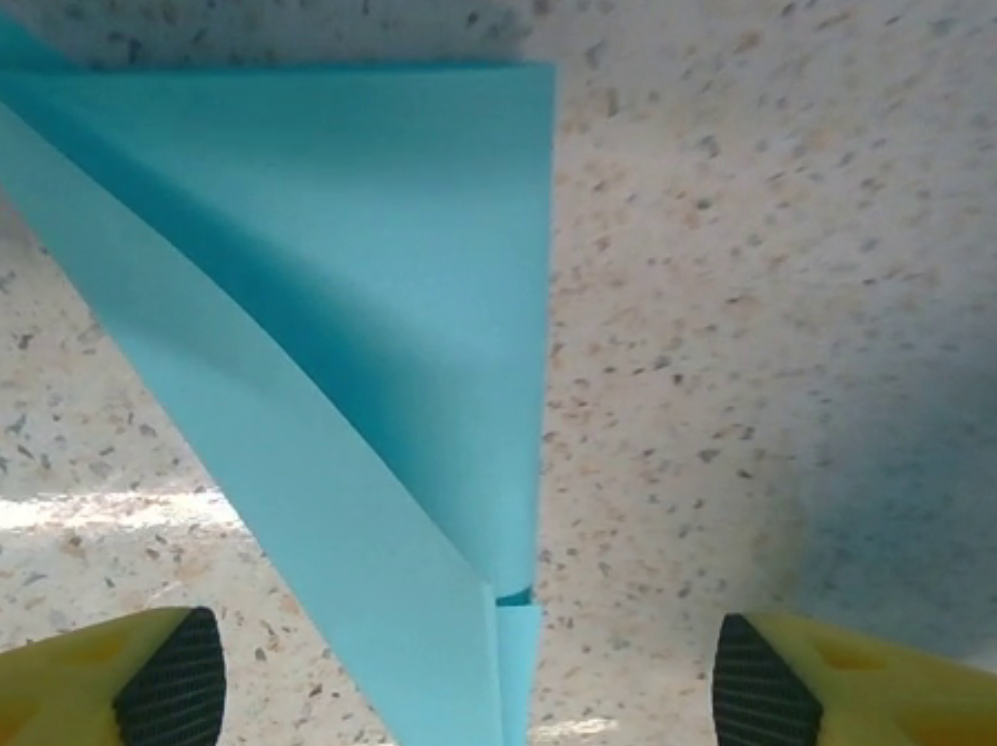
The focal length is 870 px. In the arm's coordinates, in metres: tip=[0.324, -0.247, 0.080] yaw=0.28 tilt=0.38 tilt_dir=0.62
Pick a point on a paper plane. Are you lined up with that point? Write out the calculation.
Paper plane: pixel (345, 358)
Spot straight below the gripper: (344, 422)
Error right in the image ≈ 0.000 m
Error up in the image ≈ 0.011 m
Image right, in the arm's axes = (cos(yaw), sin(yaw)) = (cos(0.28), sin(0.28)) = (0.961, 0.276)
Image up, in the arm's axes = (-sin(yaw), cos(yaw)) = (-0.276, 0.961)
Move = error right × image right + error up × image up = 0.000 × (0.961, 0.276) + 0.011 × (-0.276, 0.961) = (-0.003, 0.011) m
Target = tip + move = (0.324, -0.247) + (-0.003, 0.011) = (0.321, -0.236) m
Length of the move = √((-0.003)² + 0.011²) = 0.011 m
Lined up (within 0.02 m)? 0.011 < 0.02, so yes
